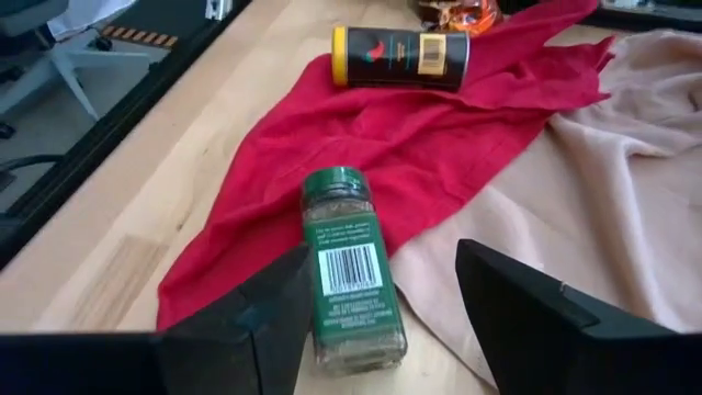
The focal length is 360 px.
From the gripper's perspective, how far above or below its aim is the green-capped jar seen at x=350, y=272? No need to be exact. Tell me briefly.
37mm down.
Looking at the image, how far left or right of the fingertips is the green-capped jar seen at x=350, y=272? No need to be exact. Tell me briefly.
Something like 12mm left.
